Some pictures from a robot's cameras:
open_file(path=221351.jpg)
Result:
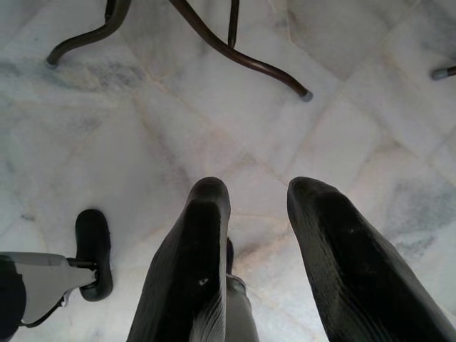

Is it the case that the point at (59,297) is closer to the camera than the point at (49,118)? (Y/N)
Y

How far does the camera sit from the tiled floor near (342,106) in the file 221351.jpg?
722 millimetres

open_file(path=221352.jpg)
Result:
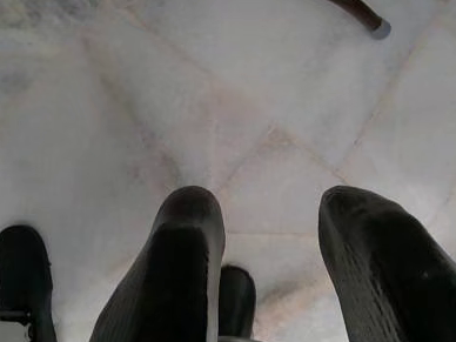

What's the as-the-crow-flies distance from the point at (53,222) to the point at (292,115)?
371 millimetres

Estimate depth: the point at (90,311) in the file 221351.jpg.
635 millimetres

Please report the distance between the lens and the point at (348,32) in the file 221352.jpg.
696 millimetres

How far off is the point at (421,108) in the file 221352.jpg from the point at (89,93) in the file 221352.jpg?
479 millimetres

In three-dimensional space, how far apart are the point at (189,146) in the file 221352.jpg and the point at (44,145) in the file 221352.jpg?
209 millimetres

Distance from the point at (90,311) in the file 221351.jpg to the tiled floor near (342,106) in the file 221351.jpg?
763 millimetres

